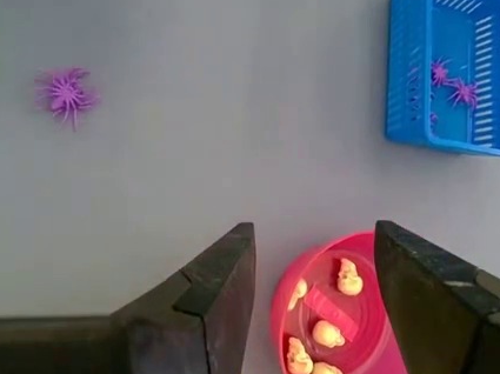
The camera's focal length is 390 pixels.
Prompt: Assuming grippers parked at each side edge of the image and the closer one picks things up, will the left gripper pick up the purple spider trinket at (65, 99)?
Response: yes

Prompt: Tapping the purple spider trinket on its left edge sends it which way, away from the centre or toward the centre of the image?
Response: toward the centre

